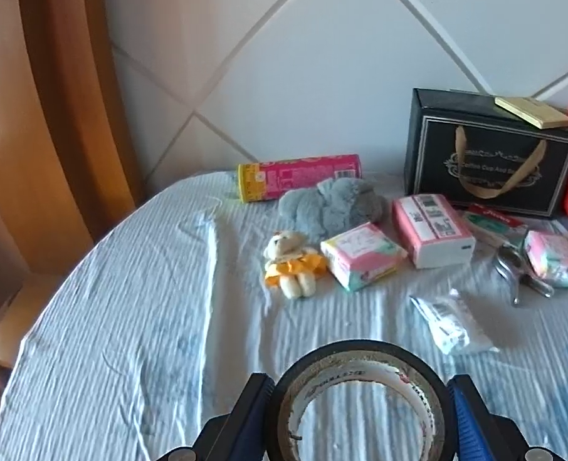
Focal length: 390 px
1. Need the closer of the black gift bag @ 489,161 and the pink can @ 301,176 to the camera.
The black gift bag.
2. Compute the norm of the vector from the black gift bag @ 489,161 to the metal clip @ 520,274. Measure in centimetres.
19.4 cm.
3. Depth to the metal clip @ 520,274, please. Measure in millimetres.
466 mm.
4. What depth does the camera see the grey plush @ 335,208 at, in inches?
22.2 in.
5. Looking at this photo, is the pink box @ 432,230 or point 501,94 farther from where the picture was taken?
Point 501,94.
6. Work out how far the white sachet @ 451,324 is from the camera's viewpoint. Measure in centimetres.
40.6 cm.
